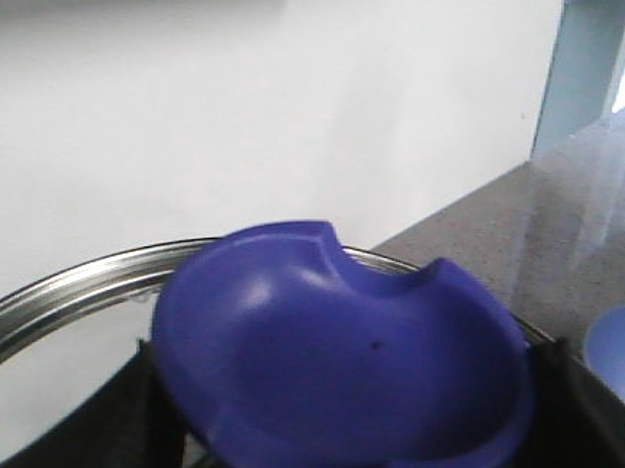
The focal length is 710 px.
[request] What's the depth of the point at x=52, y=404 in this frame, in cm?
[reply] about 35.6 cm
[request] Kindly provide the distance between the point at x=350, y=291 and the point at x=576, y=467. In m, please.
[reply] about 0.053 m
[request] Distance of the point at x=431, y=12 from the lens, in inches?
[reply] about 22.1 in
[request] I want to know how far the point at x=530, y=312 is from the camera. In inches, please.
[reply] about 22.8 in
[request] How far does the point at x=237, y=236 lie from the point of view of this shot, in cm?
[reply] about 13.1 cm
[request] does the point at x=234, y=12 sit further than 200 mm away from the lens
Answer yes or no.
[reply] yes
